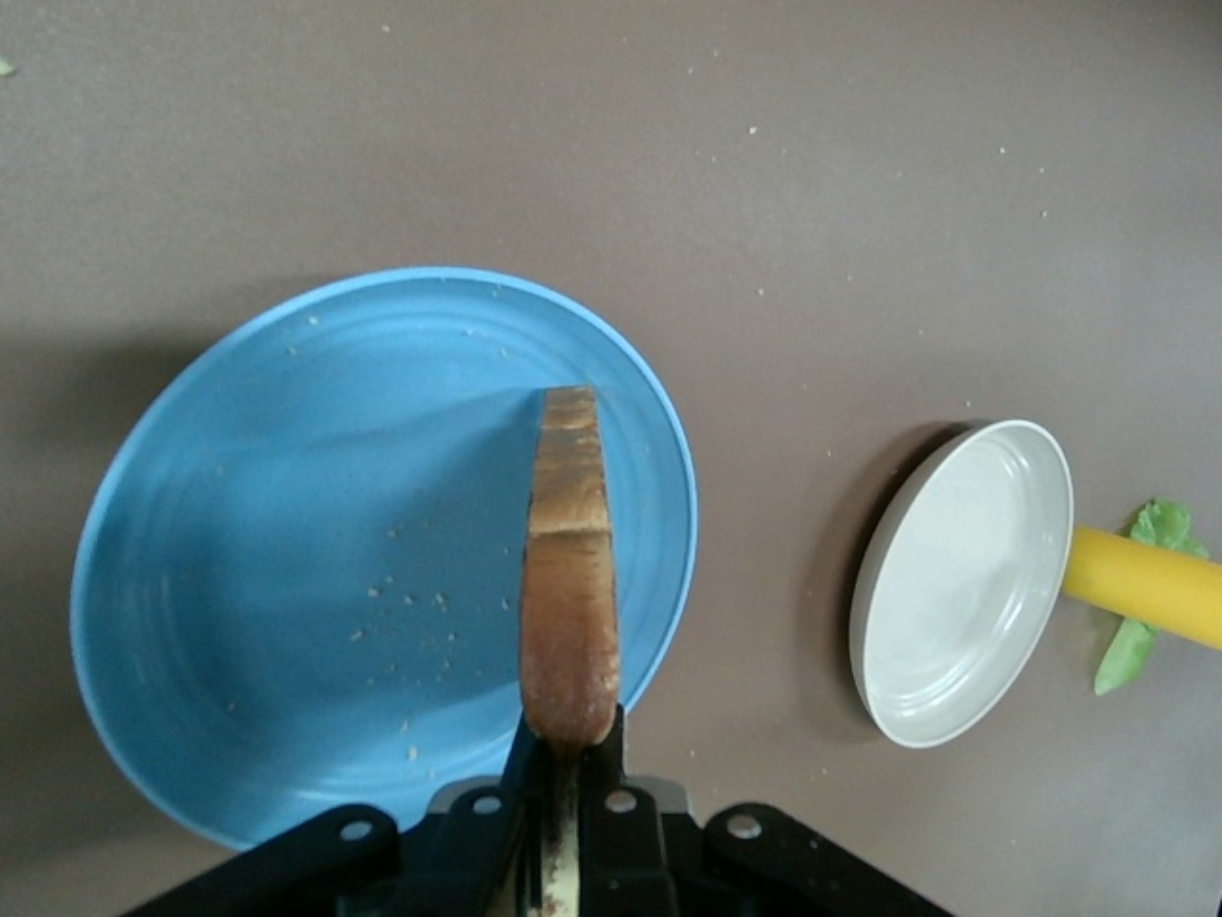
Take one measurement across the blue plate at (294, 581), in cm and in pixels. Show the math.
Actual size ≈ 18.9 cm
Edges: (86, 703), (665, 393)
Size in the image = √((665 − 86)² + (703 − 393)²) = 657 px
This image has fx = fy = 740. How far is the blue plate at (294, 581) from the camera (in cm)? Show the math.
Depth = focal length × actual size / size in the image = 740 × 18.9 / 657 = 21.3 cm
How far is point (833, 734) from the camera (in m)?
0.432
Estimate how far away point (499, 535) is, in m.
0.270
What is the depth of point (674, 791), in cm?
12.6
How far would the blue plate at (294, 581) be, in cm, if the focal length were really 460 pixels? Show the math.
Depth = focal length × actual size / size in the image = 460 × 18.9 / 657 = 13.2 cm
